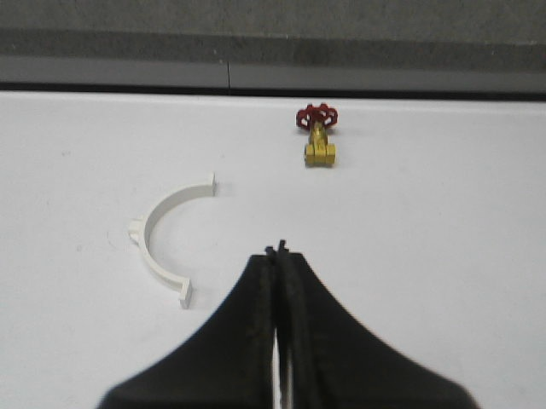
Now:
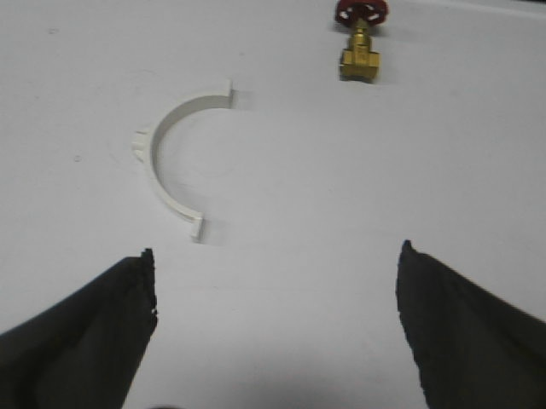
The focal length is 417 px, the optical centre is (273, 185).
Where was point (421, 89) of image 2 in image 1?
[374, 170]
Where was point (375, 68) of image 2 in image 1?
[333, 156]
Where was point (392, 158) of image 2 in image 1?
[356, 225]
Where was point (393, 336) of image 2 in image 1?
hidden
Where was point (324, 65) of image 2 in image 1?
[291, 158]
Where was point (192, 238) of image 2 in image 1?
[181, 302]
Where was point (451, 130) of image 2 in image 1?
[405, 200]
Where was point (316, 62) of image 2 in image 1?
[285, 157]
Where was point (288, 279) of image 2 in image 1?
hidden
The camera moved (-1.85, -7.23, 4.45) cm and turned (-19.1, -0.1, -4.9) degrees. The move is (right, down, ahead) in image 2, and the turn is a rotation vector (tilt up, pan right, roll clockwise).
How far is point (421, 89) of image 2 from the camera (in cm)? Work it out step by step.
Match in image 1: (374, 170)
Lens distortion: small
With the camera's turn undone = (374, 170) rotated by (19.1, 0.1, 4.9) degrees = (389, 33)
Parallax in y = 33 - 89 = -56 px
Pixels from centre = 33 - 185 = -152 px
Depth = (focal length * move down - pixels from centre * move ahead) / parallax = (417 * (-7.23) - (-152) * 4.45) / (-56) = (-3014.91 - (-676.4)) / (-56) = -2338.51 / (-56) = 41.8 cm
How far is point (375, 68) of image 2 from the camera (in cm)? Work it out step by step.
Match in image 1: (333, 156)
Lens distortion: small
With the camera's turn undone = (333, 156) rotated by (19.1, 0.1, 4.9) degrees = (347, 13)
Parallax in y = 13 - 68 = -55 px
Pixels from centre = 13 - 185 = -172 px
Depth = (focal length * move down - pixels from centre * move ahead) / parallax = (417 * (-7.23) - (-172) * 4.45) / (-55) = (-3014.91 - (-765.4)) / (-55) = -2249.51 / (-55) = 40.9 cm
